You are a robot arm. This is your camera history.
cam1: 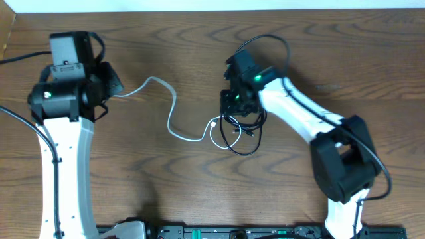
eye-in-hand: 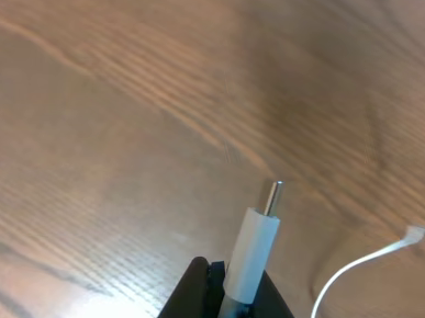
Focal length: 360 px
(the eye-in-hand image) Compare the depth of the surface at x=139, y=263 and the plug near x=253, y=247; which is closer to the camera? the plug near x=253, y=247
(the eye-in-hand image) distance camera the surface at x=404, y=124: approximately 38.5 centimeters
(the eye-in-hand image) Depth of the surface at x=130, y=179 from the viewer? approximately 37.5 centimeters
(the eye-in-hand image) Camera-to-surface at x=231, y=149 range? approximately 38.0 centimeters
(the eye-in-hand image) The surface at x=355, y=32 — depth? approximately 39.9 centimeters
